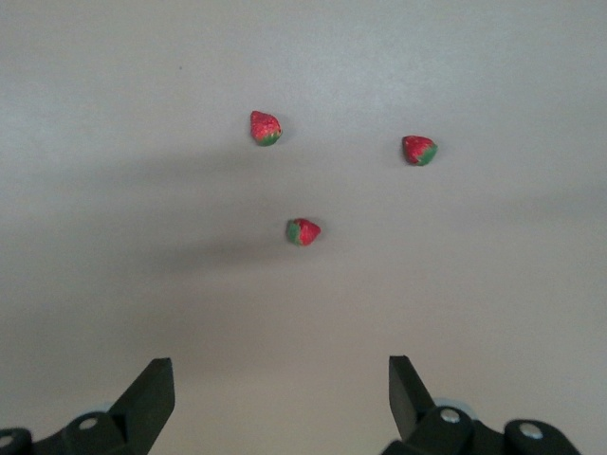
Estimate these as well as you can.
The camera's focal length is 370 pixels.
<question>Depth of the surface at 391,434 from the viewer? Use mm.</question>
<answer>around 543 millimetres</answer>
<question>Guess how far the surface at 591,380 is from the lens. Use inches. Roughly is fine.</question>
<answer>around 20 inches</answer>
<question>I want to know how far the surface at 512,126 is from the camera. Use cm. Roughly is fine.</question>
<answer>around 41 centimetres</answer>
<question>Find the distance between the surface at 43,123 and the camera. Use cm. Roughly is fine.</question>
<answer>around 41 centimetres</answer>
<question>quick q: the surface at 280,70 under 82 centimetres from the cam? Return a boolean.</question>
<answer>true</answer>
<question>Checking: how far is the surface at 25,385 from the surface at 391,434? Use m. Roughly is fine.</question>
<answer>around 0.53 metres</answer>
